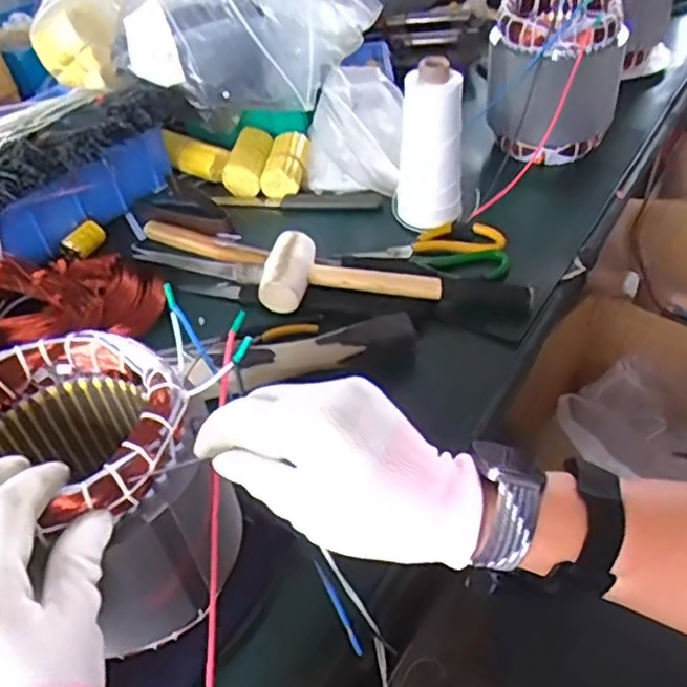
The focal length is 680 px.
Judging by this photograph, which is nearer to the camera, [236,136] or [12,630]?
[12,630]

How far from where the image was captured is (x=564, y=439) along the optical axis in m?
0.924

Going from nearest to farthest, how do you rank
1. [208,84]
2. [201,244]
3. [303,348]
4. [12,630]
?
[12,630] → [303,348] → [201,244] → [208,84]

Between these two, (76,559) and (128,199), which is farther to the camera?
(128,199)

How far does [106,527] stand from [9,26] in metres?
1.029

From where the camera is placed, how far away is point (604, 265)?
1305 mm

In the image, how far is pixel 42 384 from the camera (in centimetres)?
43.1

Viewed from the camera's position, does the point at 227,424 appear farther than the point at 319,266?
No

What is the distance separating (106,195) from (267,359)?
36.1 centimetres

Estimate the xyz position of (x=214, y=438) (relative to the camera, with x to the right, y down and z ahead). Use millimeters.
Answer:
(-65, 48, 342)

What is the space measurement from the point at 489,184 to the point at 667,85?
356mm

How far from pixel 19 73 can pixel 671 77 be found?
0.950 m

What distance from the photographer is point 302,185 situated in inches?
33.98

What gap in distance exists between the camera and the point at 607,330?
112.9cm

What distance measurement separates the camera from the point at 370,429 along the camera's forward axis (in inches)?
12.66

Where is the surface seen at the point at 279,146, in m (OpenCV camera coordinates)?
(-0.080, -0.248, 0.888)

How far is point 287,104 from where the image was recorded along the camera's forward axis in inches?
33.93

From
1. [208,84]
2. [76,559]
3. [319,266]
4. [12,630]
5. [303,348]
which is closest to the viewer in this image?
[12,630]

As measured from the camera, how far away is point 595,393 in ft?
3.970

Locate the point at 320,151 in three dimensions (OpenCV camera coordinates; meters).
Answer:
(-0.027, -0.225, 0.826)

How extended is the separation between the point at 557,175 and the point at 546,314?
0.268 meters

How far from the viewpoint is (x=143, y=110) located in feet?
2.622

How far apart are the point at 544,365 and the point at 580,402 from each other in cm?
8.1
